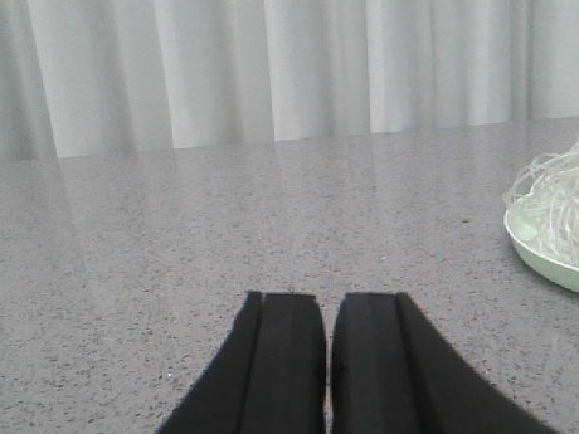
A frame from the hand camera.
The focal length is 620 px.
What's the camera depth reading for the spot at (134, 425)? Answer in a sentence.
In this image, the depth of the spot at (134, 425) is roughly 28.3 centimeters.
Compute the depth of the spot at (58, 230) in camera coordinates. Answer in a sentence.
The distance between the lens and the spot at (58, 230) is 55.6 centimeters.
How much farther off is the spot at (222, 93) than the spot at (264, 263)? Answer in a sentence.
The offset in depth of the spot at (222, 93) relative to the spot at (264, 263) is 37.5 centimeters.
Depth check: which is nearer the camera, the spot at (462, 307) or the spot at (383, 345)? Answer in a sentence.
Looking at the spot at (462, 307) and the spot at (383, 345), what sits nearer the lens is the spot at (383, 345).
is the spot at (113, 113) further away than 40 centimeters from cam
Yes
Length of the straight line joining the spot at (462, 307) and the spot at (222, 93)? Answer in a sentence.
The direct distance between the spot at (462, 307) and the spot at (222, 93) works out to 54.7 centimeters.
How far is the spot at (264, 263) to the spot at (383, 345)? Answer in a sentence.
The vector from the spot at (264, 263) to the spot at (383, 345) has a length of 34.0 centimeters.
